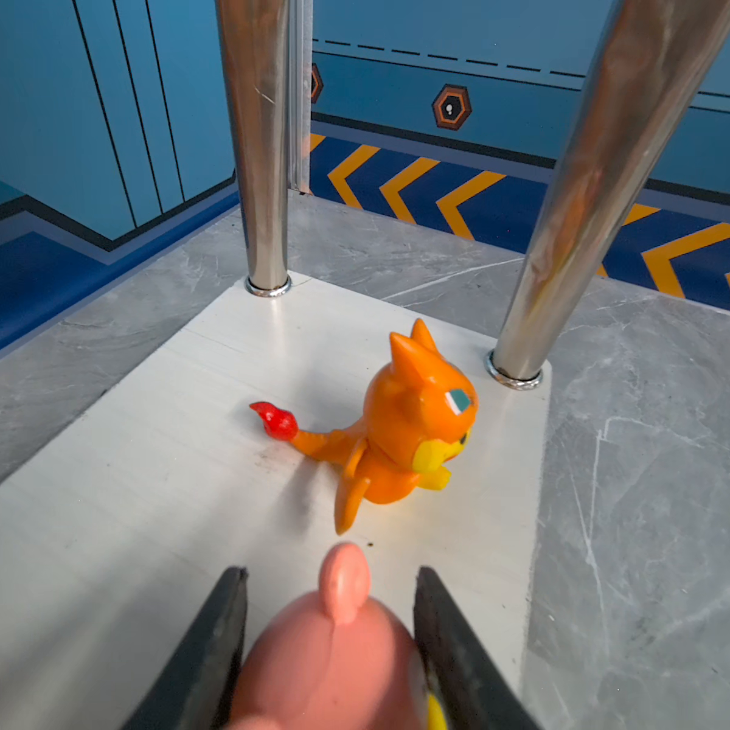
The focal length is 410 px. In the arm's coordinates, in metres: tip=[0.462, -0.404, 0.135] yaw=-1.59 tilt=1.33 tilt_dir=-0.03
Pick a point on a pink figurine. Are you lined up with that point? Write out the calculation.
Pink figurine: at (330, 657)
Spot straight below the gripper: (326, 593)
Offset right in the image ≈ 0.000 m
Offset up in the image ≈ -0.015 m
Image right, in the arm's axes = (cos(yaw), sin(yaw)) = (cos(-1.59), sin(-1.59)) = (-0.019, -1.000)
Image up, in the arm's axes = (-sin(yaw), cos(yaw)) = (1.000, -0.019)
Move = offset right × image right + offset up × image up = 0.000 × (-0.019, -1.000) + (-0.015) × (1.000, -0.019) = (-0.015, 0.000) m
New position = tip + move = (0.462, -0.404) + (-0.015, 0.000) = (0.447, -0.404) m
Length of the move = √((-0.015)² + 0.000²) = 0.015 m
Lined up (within 0.02 m)? 0.015 < 0.02, so yes
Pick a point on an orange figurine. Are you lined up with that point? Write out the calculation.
Orange figurine: at (412, 429)
Spot straight below the gripper: (326, 593)
Offset right in the image ≈ 0.028 m
Offset up in the image ≈ 0.048 m
Image right, in the arm's axes = (cos(yaw), sin(yaw)) = (cos(-1.59), sin(-1.59)) = (-0.019, -1.000)
Image up, in the arm's axes = (-sin(yaw), cos(yaw)) = (1.000, -0.019)
Move = offset right × image right + offset up × image up = 0.028 × (-0.019, -1.000) + 0.048 × (1.000, -0.019) = (0.047, -0.029) m
New position = tip + move = (0.462, -0.404) + (0.047, -0.029) = (0.509, -0.433) m
Length of the move = √(0.047² + (-0.029)²) = 0.055 m
Lined up (within 0.02 m)? 0.055 ≥ 0.02, so no
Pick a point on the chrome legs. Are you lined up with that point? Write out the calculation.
Chrome legs: at (263, 159)
Spot straight below the gripper: (326, 593)
Offset right in the image ≈ -0.035 m
Offset up in the image ≈ 0.192 m
Image right, in the arm's axes = (cos(yaw), sin(yaw)) = (cos(-1.59), sin(-1.59)) = (-0.019, -1.000)
Image up, in the arm's axes = (-sin(yaw), cos(yaw)) = (1.000, -0.019)
Move = offset right × image right + offset up × image up = -0.035 × (-0.019, -1.000) + 0.192 × (1.000, -0.019) = (0.193, 0.031) m
New position = tip + move = (0.462, -0.404) + (0.193, 0.031) = (0.655, -0.373) m
Length of the move = √(0.193² + 0.031²) = 0.195 m
Lined up (within 0.02 m)? 0.195 ≥ 0.02, so no
